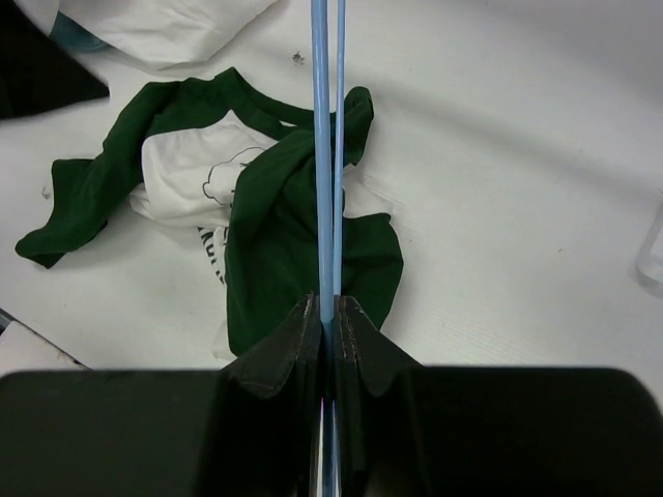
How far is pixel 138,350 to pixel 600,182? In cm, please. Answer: 52.9
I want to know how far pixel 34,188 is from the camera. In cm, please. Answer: 50.8
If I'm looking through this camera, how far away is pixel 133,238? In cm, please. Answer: 47.5
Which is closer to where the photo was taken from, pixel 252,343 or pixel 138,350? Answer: pixel 252,343
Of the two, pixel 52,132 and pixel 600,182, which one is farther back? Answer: pixel 52,132
